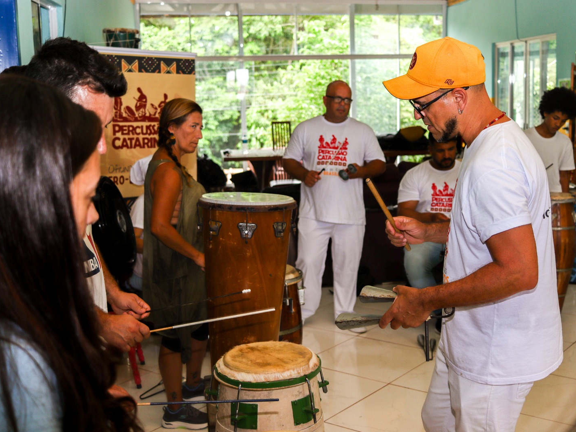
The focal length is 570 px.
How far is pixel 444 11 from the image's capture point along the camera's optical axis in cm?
1141

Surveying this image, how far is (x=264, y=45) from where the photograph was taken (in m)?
10.8

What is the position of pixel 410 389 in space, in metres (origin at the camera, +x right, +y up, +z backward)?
(0.68, -0.97, -3.17)

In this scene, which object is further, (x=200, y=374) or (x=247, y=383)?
(x=200, y=374)

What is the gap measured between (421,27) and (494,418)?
1097cm

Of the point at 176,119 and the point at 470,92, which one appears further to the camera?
the point at 176,119

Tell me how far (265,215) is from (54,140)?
74.4 inches

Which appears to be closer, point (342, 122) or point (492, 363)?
point (492, 363)

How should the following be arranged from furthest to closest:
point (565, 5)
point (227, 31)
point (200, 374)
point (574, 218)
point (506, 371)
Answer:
point (227, 31)
point (565, 5)
point (574, 218)
point (200, 374)
point (506, 371)

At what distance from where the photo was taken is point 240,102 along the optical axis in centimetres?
1095

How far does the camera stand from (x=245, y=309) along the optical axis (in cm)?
264

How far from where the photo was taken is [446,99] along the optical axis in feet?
5.53

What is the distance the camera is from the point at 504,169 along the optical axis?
4.89ft

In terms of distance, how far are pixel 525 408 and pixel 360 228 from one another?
68.7 inches

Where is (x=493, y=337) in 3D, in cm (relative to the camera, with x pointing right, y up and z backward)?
(58, -34, -159)

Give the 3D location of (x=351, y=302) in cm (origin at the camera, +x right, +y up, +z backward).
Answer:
(48, -66, -431)

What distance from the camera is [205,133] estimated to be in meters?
11.0

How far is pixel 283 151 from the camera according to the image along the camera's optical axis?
341 inches

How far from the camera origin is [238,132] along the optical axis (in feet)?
36.5

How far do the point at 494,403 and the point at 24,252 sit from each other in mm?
1354

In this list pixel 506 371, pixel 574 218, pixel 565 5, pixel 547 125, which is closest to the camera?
pixel 506 371

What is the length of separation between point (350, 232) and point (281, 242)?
1607 millimetres

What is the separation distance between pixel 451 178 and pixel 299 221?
116cm
